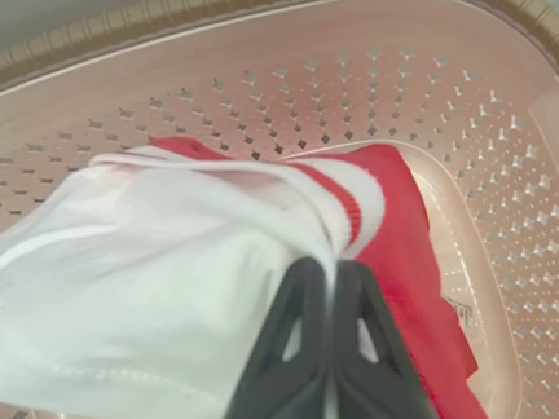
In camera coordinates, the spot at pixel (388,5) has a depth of 21.0 cm.
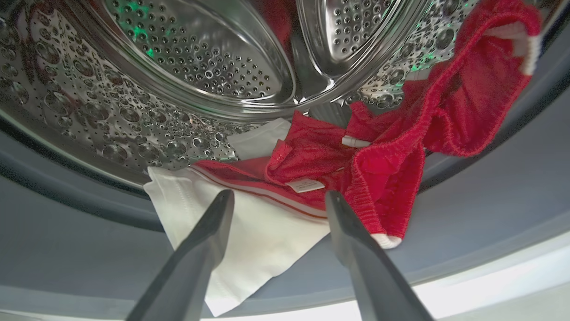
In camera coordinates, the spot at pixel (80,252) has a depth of 12.8 cm.
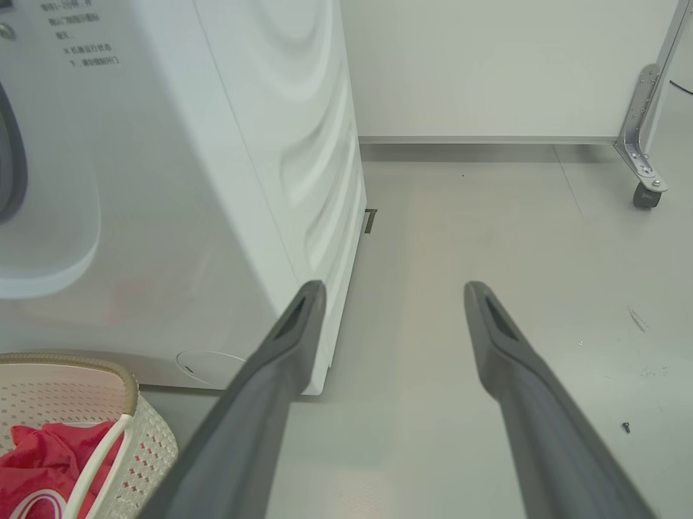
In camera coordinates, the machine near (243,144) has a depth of 29.1 cm.
